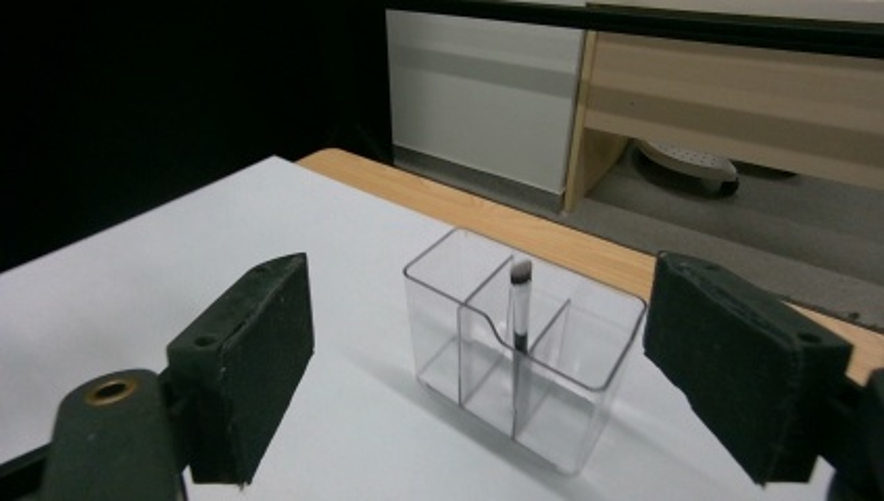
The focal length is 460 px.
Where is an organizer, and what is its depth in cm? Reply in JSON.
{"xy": [538, 391], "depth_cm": 24.3}
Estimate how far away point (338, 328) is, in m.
0.373
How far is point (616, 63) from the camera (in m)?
1.301
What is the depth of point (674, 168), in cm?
174.7
